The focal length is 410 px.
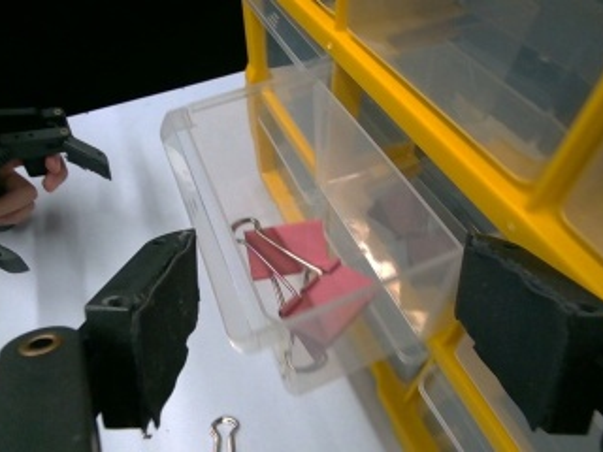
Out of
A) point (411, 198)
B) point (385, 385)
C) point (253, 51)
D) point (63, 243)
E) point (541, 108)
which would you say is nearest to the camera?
point (541, 108)

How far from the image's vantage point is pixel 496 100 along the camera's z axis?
12.4 centimetres

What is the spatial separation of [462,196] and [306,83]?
99mm

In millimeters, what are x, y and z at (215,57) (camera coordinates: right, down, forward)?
(-152, -299, 719)

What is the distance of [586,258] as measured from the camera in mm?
111

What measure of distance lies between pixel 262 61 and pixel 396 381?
253mm

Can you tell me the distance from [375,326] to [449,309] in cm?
4.0

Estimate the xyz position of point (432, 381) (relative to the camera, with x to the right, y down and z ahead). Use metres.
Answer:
(0.064, 0.076, 0.202)

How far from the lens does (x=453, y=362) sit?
190 millimetres

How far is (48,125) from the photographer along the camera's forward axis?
32.6cm

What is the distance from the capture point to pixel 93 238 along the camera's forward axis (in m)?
0.391

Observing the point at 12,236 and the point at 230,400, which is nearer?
the point at 230,400

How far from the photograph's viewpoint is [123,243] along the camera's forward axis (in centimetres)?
38.6

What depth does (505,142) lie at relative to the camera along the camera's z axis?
125 millimetres

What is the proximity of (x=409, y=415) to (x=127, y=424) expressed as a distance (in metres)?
0.236

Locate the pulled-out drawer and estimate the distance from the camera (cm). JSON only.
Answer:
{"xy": [304, 234], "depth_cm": 21.5}

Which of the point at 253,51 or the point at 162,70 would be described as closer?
the point at 253,51

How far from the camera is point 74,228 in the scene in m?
0.397
